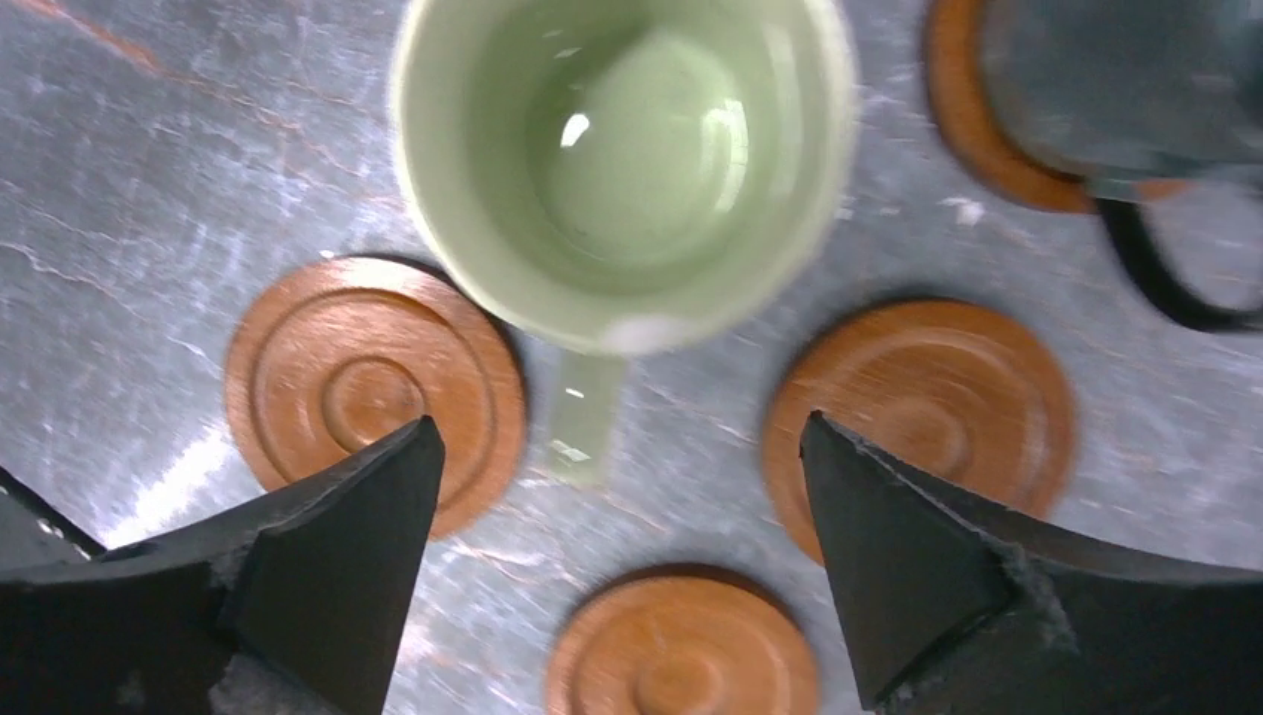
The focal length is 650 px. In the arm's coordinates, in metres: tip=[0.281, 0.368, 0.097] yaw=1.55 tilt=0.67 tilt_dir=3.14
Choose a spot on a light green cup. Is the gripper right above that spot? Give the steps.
Light green cup: pixel (672, 234)
Going straight down, the gripper lands at: (627, 356)
Gap right in the picture ≈ 0.015 m
Gap up in the picture ≈ 0.043 m
Picture right, in the arm's axes = (cos(yaw), sin(yaw)) = (cos(1.55), sin(1.55)) = (0.021, 1.000)
Picture up, in the arm's axes = (-sin(yaw), cos(yaw)) = (-1.000, 0.021)
Move = gap right × picture right + gap up × picture up = 0.015 × (0.021, 1.000) + 0.043 × (-1.000, 0.021) = (-0.043, 0.016) m
New position = tip + move = (0.281, 0.368) + (-0.043, 0.016) = (0.238, 0.384) m
Distance to move = √((-0.043)² + 0.016²) = 0.046 m
Lined up (within 0.02 m)? 0.046 ≥ 0.02, so no
